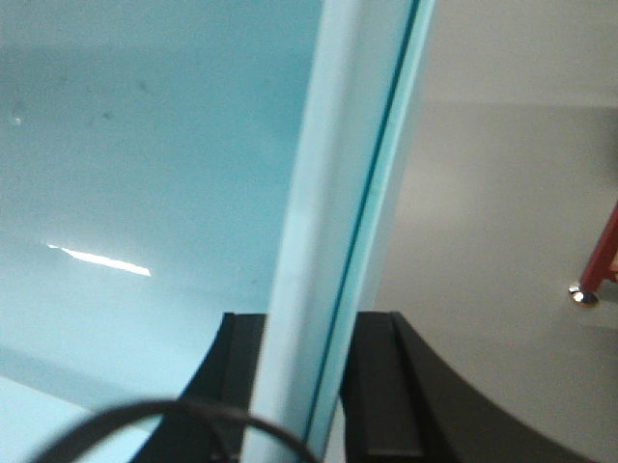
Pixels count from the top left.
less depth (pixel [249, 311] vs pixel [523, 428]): pixel [523, 428]
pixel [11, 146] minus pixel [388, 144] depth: 0.124 m
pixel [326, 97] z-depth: 0.074 m
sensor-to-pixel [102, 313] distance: 0.225 m
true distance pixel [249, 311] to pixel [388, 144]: 0.141 m
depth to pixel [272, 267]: 0.219 m
